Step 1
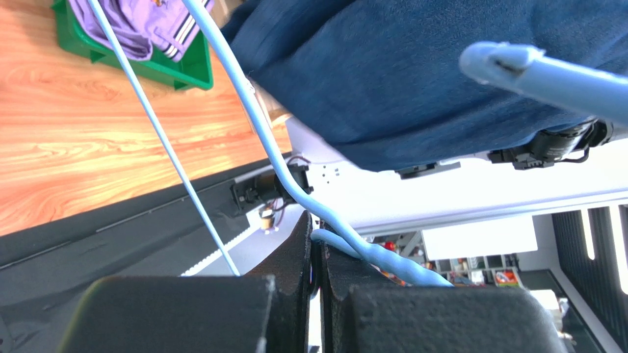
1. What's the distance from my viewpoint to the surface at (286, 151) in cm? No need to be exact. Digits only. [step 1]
97
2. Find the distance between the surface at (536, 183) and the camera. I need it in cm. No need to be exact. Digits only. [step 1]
84
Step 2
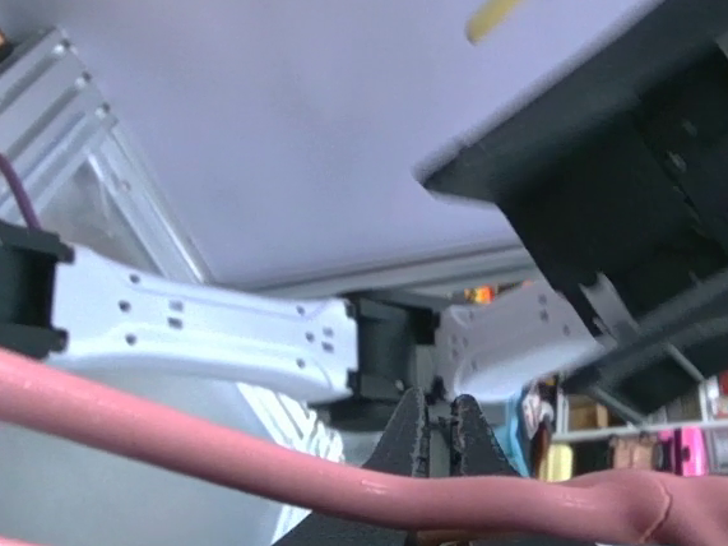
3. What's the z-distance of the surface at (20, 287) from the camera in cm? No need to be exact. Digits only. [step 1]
34
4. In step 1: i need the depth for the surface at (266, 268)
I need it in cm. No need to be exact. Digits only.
8
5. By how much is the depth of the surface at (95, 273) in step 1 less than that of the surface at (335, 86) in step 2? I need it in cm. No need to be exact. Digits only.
25
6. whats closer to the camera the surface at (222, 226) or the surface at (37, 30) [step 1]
surface at (37, 30)
